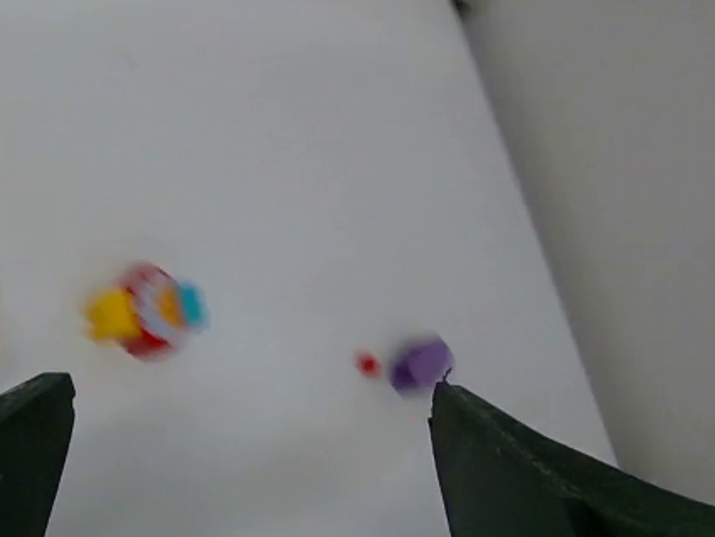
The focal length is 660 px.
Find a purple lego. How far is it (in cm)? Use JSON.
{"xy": [421, 364], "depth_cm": 62.0}
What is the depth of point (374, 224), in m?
0.685
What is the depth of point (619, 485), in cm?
8.5
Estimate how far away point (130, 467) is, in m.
0.466
